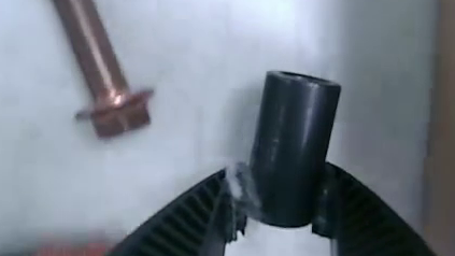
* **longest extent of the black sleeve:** 3.7 centimetres
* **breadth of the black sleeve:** 1.8 centimetres
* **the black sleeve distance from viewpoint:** 11.4 centimetres
